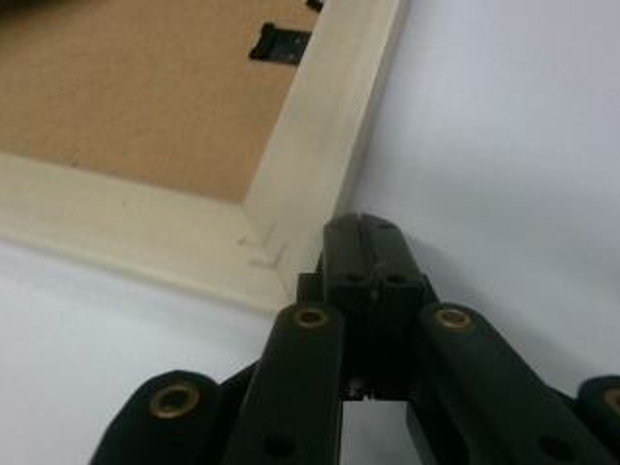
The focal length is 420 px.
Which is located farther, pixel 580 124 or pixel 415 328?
pixel 580 124

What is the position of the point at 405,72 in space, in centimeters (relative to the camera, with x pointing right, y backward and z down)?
(3.2, -14.1, -5.4)

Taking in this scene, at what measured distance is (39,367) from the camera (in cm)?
12.8

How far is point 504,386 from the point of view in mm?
55

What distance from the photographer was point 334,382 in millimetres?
57

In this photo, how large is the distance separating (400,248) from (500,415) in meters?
0.041

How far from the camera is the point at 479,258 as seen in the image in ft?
0.388

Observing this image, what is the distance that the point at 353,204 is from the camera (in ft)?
0.394

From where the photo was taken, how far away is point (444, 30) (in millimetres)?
150

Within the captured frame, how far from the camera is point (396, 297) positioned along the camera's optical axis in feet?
0.245

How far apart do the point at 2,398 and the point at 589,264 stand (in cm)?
17.3

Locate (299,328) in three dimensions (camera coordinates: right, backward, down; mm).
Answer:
(-2, -68, 16)

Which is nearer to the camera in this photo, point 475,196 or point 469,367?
point 469,367

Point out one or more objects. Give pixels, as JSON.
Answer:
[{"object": "small black hanger clip", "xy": [281, 39]}]

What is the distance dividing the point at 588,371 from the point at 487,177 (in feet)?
0.193

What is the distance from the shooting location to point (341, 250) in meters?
0.087

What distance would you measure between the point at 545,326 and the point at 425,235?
39mm
